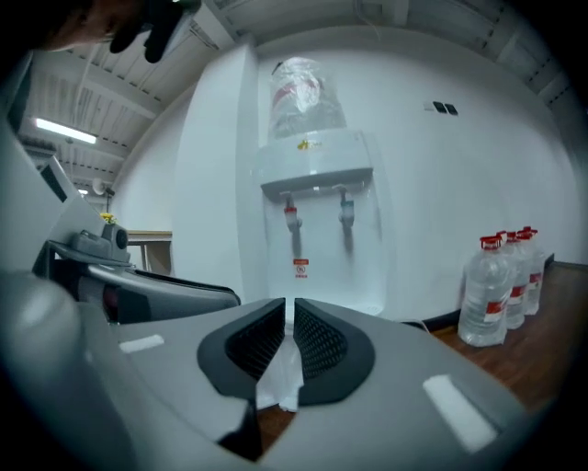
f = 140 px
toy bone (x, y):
Not in the image.
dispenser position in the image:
<317, 222>
